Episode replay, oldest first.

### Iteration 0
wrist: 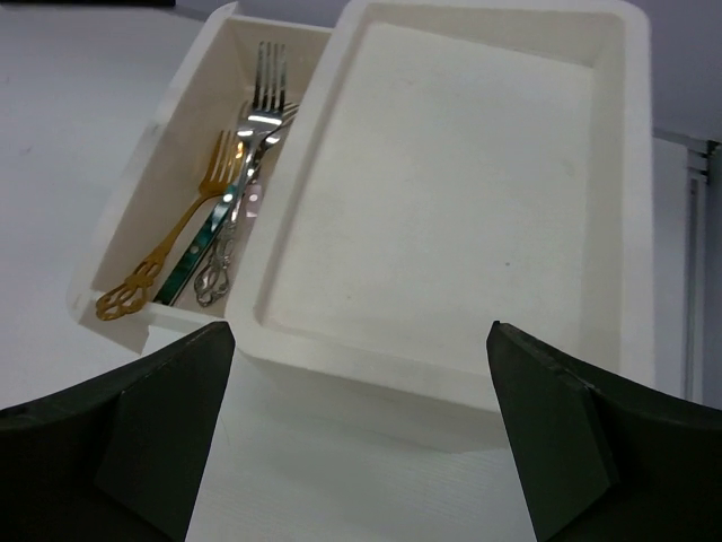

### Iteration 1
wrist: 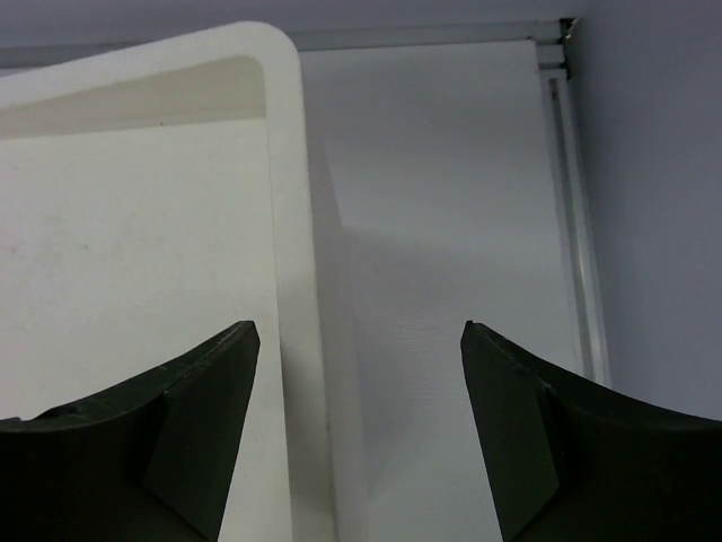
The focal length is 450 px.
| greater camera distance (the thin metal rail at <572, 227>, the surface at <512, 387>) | The thin metal rail at <572, 227>. |
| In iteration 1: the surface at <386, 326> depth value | 41.7 cm. |
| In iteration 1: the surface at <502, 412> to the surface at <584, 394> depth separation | 2.4 cm. |
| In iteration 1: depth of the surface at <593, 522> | 6.7 cm. |
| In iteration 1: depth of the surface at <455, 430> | 39.9 cm. |
